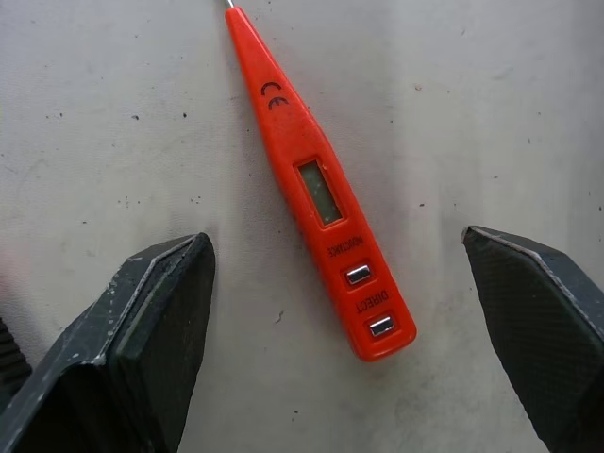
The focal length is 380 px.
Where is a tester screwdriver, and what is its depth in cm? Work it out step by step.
Position in the image: (321, 193)
Opposite edges: (281, 189), (339, 163)
Apparent span = √((339 − 281)² + (189 − 163)²) = 64 px
Real span ≈ 1.6 cm
Depth = focal length × real span / apparent span = 380 × 1.6 / 64 = 9.5 cm
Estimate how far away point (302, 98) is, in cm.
10.4
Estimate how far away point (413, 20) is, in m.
0.115
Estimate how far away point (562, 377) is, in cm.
6.3
